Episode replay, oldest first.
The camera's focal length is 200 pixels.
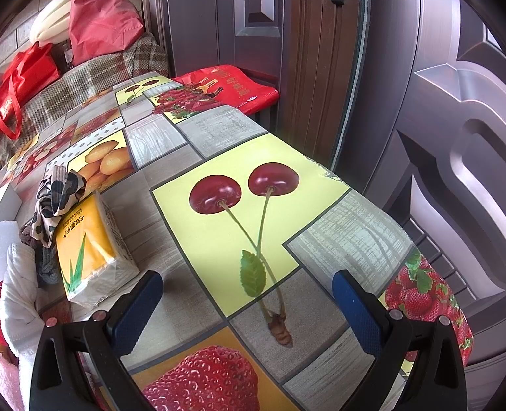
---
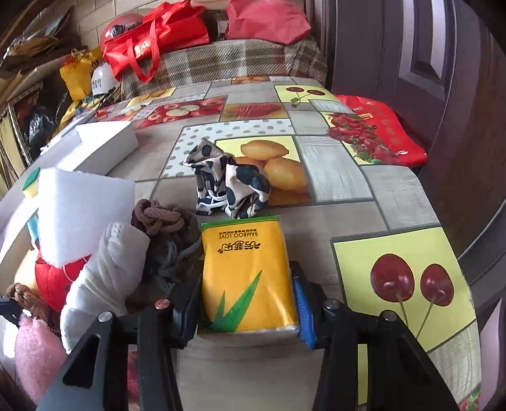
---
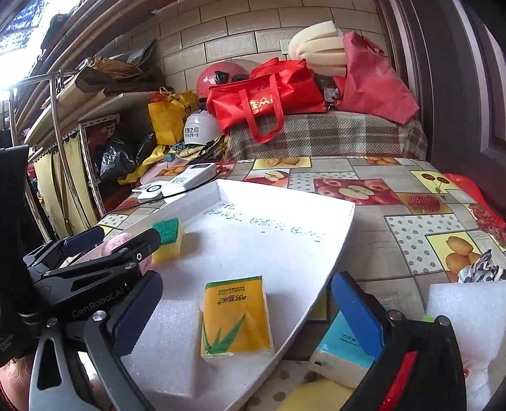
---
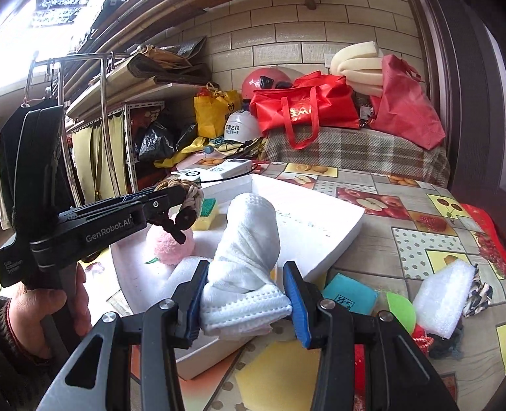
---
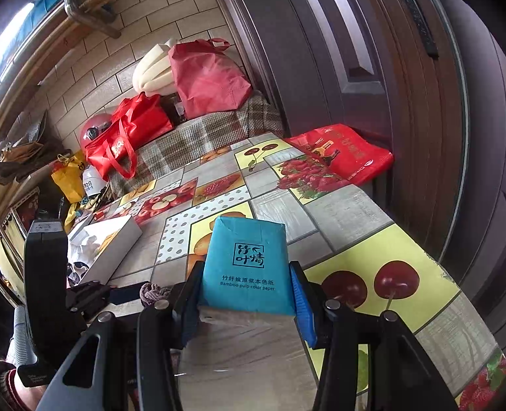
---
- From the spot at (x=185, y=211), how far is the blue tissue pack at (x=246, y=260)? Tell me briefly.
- That's roughly 27.0 cm.
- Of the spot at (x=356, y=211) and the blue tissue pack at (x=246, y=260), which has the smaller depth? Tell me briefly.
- The blue tissue pack at (x=246, y=260) sits closer.
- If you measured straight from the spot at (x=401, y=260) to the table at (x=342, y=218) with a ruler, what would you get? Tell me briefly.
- 8.2 cm
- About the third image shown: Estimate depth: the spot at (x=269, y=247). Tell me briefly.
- I'd estimate 24.3 cm.
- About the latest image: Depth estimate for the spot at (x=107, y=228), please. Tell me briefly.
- Somewhere near 33.9 cm.
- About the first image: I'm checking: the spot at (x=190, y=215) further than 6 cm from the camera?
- Yes.
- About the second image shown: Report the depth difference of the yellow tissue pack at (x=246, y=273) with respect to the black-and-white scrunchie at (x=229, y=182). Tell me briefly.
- Looks like -3.0 cm.
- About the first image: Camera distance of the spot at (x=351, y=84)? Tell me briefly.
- About 21.3 cm.
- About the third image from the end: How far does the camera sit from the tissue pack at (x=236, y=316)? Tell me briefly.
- 13.1 cm from the camera.
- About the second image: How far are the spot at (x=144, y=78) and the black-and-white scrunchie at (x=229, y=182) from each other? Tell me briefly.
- approx 70.2 cm
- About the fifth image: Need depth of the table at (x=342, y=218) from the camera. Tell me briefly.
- Close to 20.1 cm.
